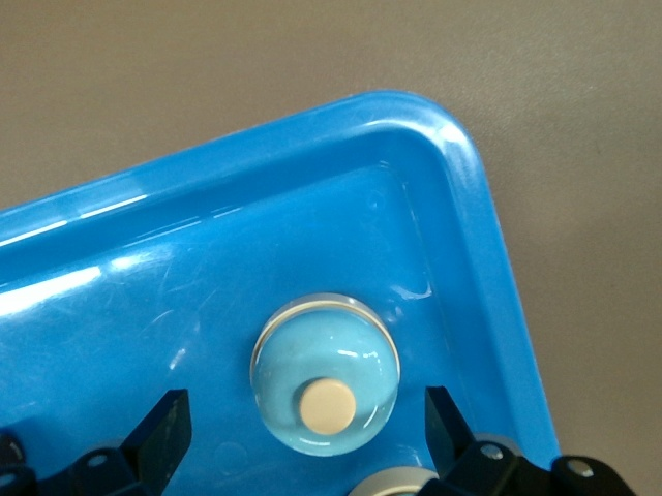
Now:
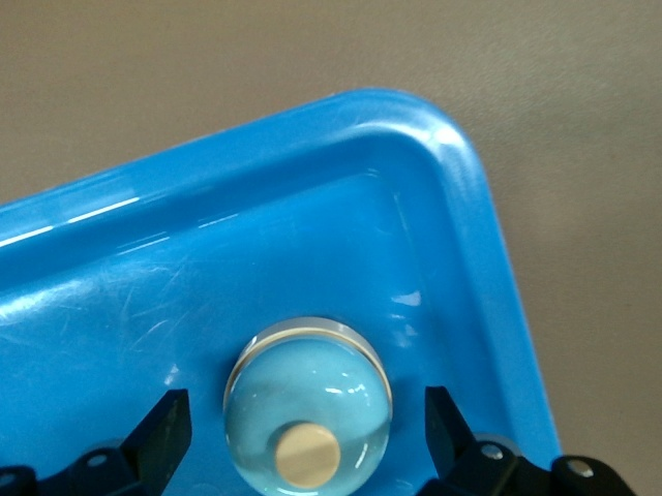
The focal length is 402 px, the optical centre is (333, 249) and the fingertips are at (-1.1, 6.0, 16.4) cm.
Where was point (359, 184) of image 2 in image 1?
[372, 175]
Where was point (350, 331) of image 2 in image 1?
[364, 306]
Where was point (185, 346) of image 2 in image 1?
[215, 318]
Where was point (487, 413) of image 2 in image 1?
[489, 401]
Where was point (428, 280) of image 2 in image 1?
[433, 263]
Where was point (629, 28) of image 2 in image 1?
[613, 37]
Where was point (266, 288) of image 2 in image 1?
[287, 267]
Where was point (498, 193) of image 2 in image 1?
[495, 184]
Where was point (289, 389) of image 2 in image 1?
[310, 352]
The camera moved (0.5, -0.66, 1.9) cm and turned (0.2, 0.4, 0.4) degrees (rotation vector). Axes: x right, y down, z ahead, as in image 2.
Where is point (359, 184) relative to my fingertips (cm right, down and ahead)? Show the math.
In image 1: (372, 175)
Lens distortion: small, but there's too little parallax to triangulate reliably
Depth by eye ≈ 14.8 cm
Right of the camera = (x - centre x) * depth / focal length = (359 - 333) * 14.8 / 402 = 1.0 cm
Down from the camera = (y - centre y) * depth / focal length = (184 - 249) * 14.8 / 402 = -2.4 cm
Offset = (right, down, depth) - fingertips = (1.0, -2.4, 14.8) - (-1.1, 6.0, 16.4) = (2.1, -8.4, -1.6) cm
Between the fingers? no
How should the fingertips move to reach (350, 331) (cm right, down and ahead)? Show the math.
In image 1: (364, 306)
Lens distortion: small
Without the rotation = (364, 306) rotated by (-0.2, -0.4, -0.4) degrees = (362, 307)
Parallax in y = 307 - 331 = -24 px
Pixels from centre = 307 - 249 = 58 px
Depth = (focal length * move down - pixels from centre * move ahead) / parallax = (402 * (-0.66) - 58 * 1.9) / (-24) = (-265.32 - 110.2) / (-24) = -375.52 / (-24) = 15.6 cm
Right of the camera = (x - centre x) * depth / focal length = (350 - 333) * 15.6 / 402 = 0.7 cm
Down from the camera = (y - centre y) * depth / focal length = (331 - 249) * 15.6 / 402 = 3.2 cm
Offset = (right, down, depth) - fingertips = (0.7, 3.2, 15.6) - (-1.1, 6.0, 16.4) = (1.8, -2.8, -0.8) cm
Between the fingers? no
